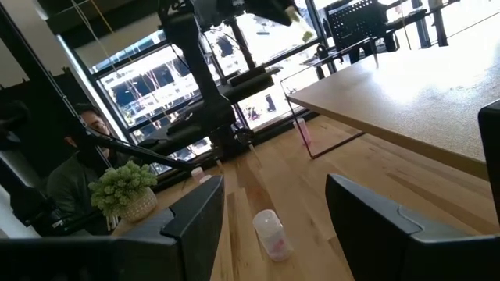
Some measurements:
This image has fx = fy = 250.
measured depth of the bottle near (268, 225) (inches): 12
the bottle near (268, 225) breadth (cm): 3
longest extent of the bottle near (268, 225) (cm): 7
